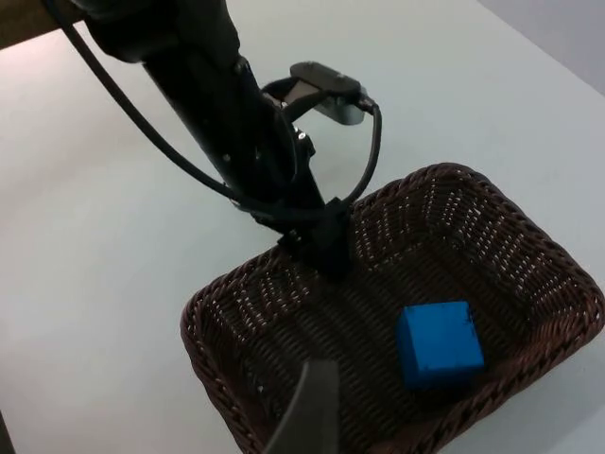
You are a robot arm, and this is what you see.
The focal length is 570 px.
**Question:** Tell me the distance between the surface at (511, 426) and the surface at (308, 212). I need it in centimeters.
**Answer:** Approximately 23.8 cm

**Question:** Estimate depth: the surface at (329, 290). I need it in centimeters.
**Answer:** Approximately 51.3 cm

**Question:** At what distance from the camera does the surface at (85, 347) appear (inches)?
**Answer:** Approximately 19.3 in

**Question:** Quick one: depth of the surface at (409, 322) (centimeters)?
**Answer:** Approximately 43.6 cm

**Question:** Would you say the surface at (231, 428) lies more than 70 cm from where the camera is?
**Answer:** No

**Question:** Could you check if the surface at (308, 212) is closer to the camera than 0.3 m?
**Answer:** No

